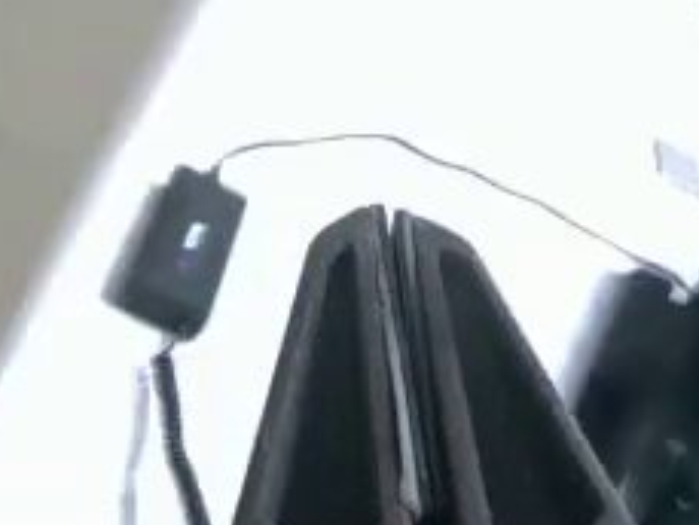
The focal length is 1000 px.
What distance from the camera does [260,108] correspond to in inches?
51.27

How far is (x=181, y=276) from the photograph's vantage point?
0.982 meters

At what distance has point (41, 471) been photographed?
84.0 centimetres

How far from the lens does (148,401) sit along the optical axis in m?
0.943

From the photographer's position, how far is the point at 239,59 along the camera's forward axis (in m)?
1.335

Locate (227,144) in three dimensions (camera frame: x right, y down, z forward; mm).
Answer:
(-152, -143, 1224)

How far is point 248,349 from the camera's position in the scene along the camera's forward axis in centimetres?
105.1

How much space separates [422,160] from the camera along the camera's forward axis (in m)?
1.454

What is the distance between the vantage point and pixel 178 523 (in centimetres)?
88.8

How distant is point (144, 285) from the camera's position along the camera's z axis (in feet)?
3.170
